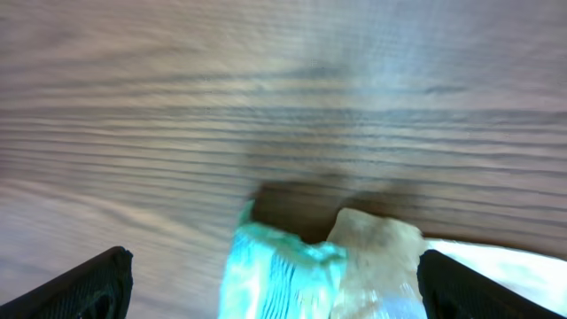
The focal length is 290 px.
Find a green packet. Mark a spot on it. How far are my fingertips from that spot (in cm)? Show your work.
Where the fingertips would meet: pixel (280, 263), depth ≈ 9.5 cm
Green packet: pixel (284, 273), depth ≈ 15.5 cm
Ahead = object depth - fingertip depth = 15.5 - 9.5 = 6.0 cm
Right of the fingertips ≈ 0.2 cm
Down from the fingertips ≈ 2.7 cm
Distance = √(ahead² + right² + down²) = √(6.0² + 0.2² + 2.7²) = 6.6 cm
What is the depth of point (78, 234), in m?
0.227
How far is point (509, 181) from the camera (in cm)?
16.7
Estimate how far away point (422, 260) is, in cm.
9.3
